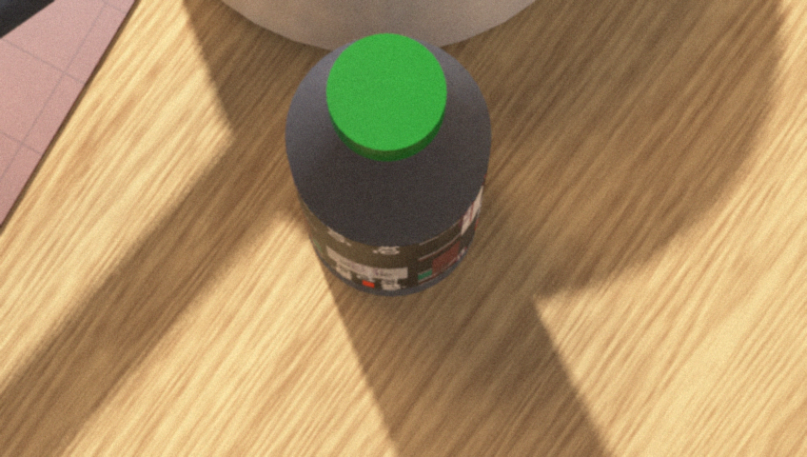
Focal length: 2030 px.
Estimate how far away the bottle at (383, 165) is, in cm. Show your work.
Actual size ≈ 5.4 cm
Edges: (296, 188), (491, 139)
Apparent size = √((491 - 296)² + (188 - 139)²) = 201 px
Distance from the camera = focal length × actual size / apparent size = 2030 × 5.4 / 201 = 54.5 cm
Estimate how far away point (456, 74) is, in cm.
54.7
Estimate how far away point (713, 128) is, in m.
0.67
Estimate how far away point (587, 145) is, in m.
0.67
